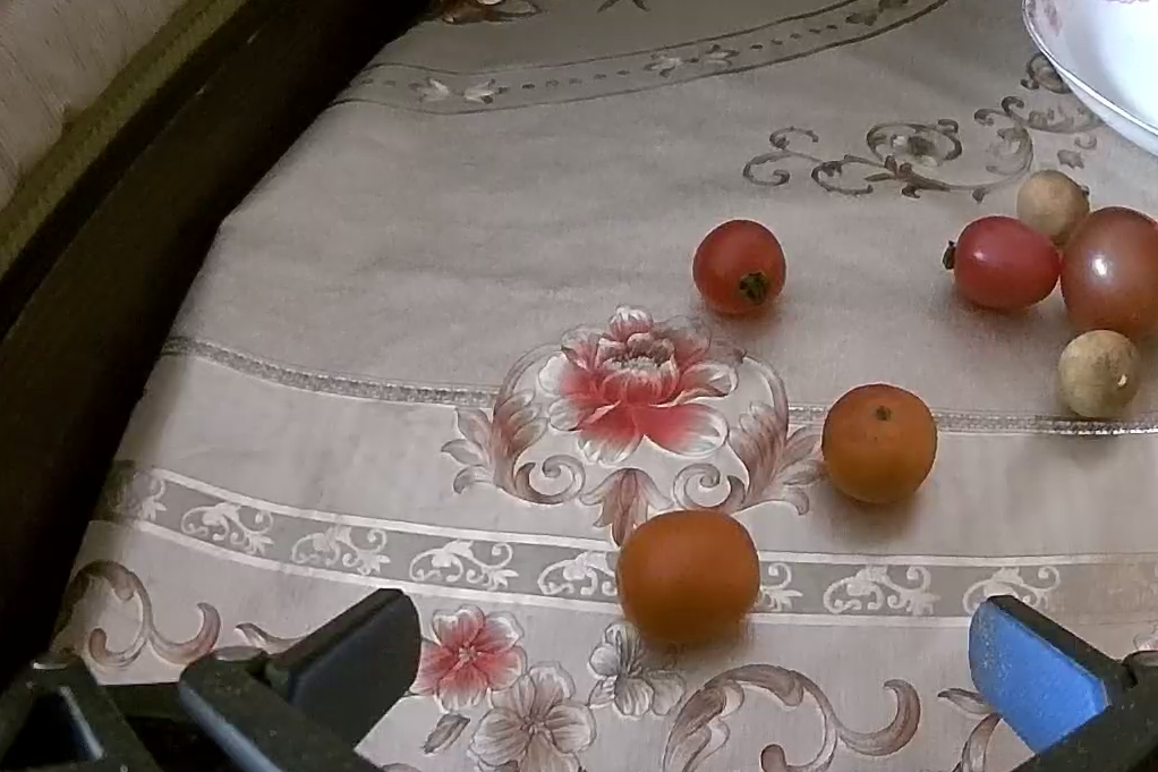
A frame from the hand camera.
Estimate the real-world distance between the red tomato seen at (x=1004, y=264) and the patterned cloth seen at (x=444, y=361).
[a] 9.5 centimetres
[b] 17.7 centimetres
b
Not the length, the width: how wide is the brownish tomato seen at (x=689, y=576)?
[a] 3.2 centimetres
[b] 4.7 centimetres
a
Does the width of the orange fruit seen at (x=878, y=442) exceed 7 centimetres?
[a] No
[b] Yes
a
